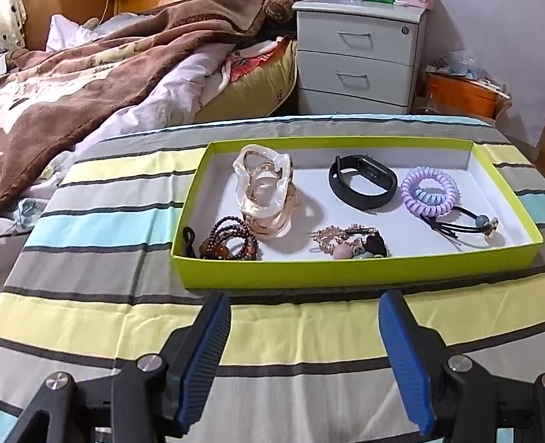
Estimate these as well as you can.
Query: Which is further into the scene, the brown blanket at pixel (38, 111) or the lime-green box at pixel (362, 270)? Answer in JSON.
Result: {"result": "brown blanket"}
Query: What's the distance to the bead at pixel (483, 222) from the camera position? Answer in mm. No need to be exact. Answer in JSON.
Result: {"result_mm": 241}
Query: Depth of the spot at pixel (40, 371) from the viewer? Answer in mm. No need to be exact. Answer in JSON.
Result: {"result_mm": 177}
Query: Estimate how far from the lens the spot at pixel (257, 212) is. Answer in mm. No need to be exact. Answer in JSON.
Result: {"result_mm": 236}
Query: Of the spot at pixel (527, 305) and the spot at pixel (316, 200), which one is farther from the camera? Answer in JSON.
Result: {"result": "spot at pixel (316, 200)"}
